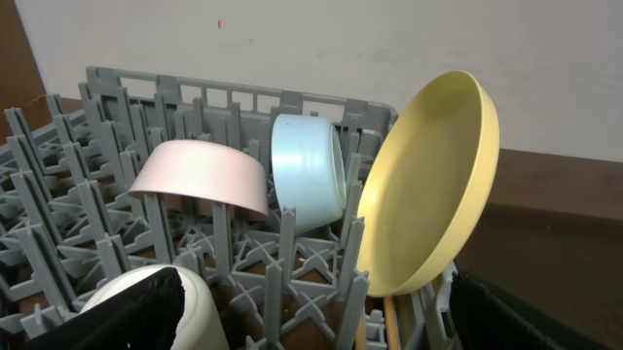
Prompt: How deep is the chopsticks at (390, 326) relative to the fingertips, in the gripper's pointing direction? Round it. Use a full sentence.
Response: Moving straight along its axis, the tool tip reaches the level of the chopsticks at (390, 326) after 10 cm.

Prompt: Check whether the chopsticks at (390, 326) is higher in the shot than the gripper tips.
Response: No.

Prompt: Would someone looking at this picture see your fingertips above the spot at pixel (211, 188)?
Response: No.

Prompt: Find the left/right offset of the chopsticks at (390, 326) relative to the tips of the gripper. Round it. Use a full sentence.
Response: The lateral offset of the chopsticks at (390, 326) from the gripper fingertips is 6 cm to the right.

